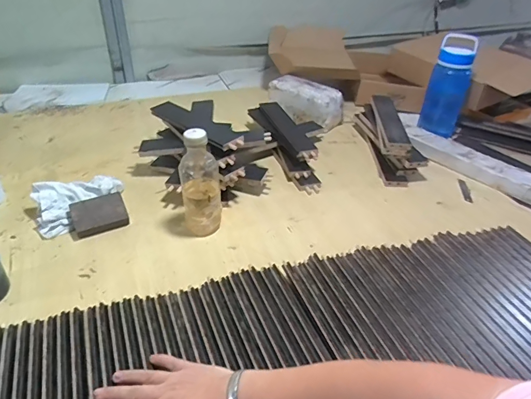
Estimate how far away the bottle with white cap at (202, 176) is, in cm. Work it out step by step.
Endpoints: (193, 128), (207, 236)
True size ≈ 20.8 cm
Apparent size = √((207 - 193)² + (236 - 128)²) = 109 px
Focal length ≈ 410 px
Distance = focal length · true size / apparent size = 410 · 20.8 / 109 = 78.2 cm
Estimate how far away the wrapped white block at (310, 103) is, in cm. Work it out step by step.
Endpoints: (268, 90), (343, 115)
True size ≈ 24.1 cm
Apparent size = √((343 - 268)² + (115 - 90)²) = 79 px
Distance = focal length · true size / apparent size = 410 · 24.1 / 79 = 125.1 cm
